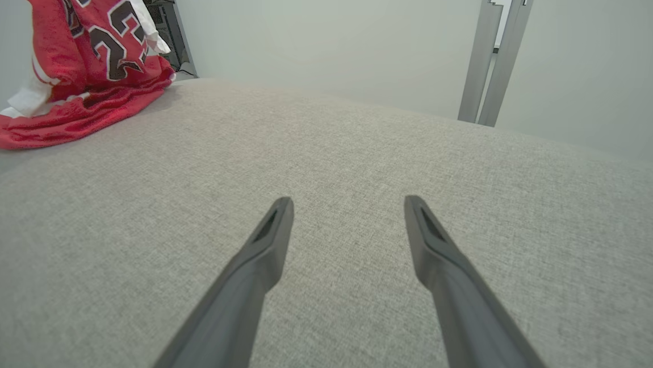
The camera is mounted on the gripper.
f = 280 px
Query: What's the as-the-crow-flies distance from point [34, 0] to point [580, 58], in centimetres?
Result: 72.0 cm.
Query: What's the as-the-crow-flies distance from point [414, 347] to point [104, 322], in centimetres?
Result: 14.5 cm.
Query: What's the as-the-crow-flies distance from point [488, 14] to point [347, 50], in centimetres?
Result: 30.2 cm.
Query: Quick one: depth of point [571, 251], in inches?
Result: 5.7 in.
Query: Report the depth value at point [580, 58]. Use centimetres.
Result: 42.7 cm.
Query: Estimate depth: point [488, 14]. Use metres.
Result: 0.473 m.
